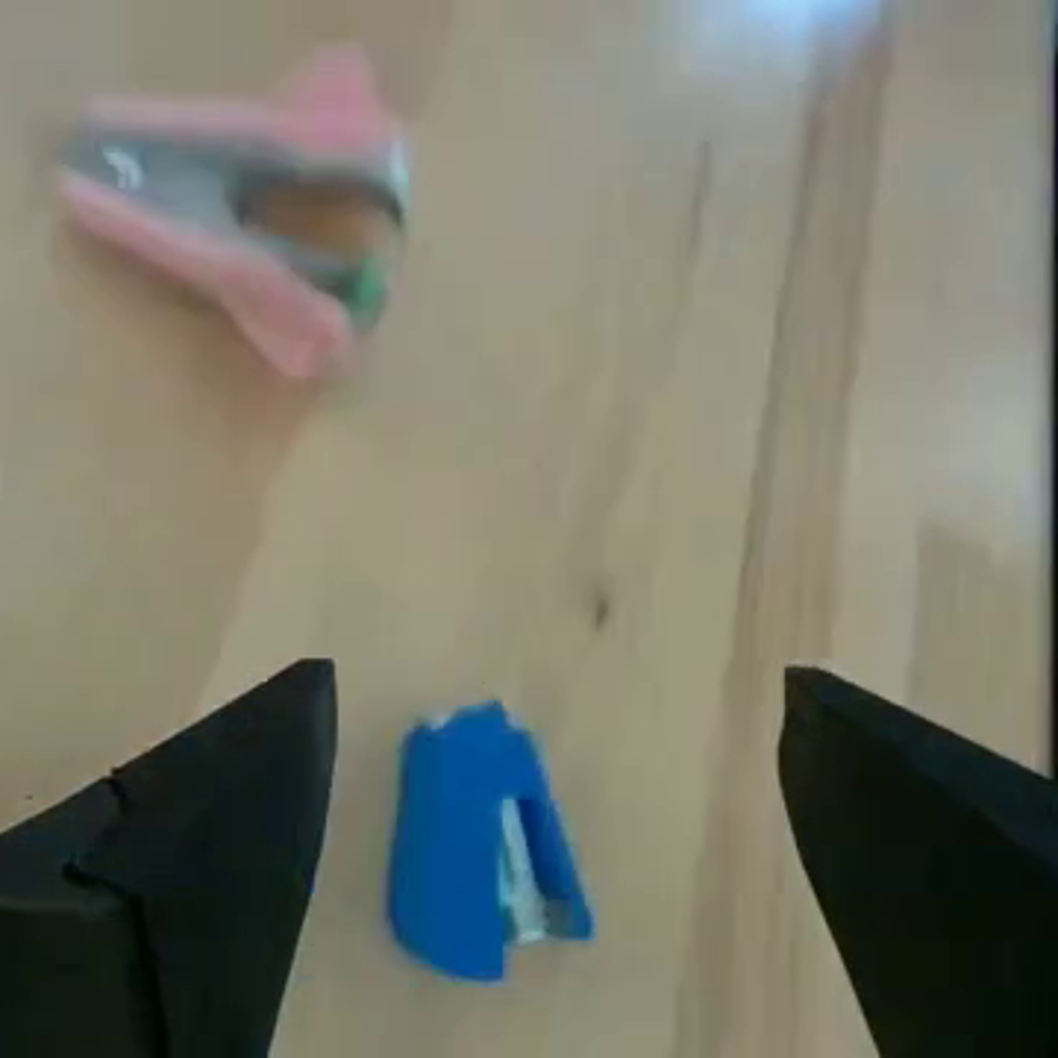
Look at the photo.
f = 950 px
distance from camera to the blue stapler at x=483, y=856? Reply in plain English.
Its depth is about 0.147 m.
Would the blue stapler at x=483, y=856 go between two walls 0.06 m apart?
yes
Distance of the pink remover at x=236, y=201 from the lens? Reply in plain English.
About 0.165 m.
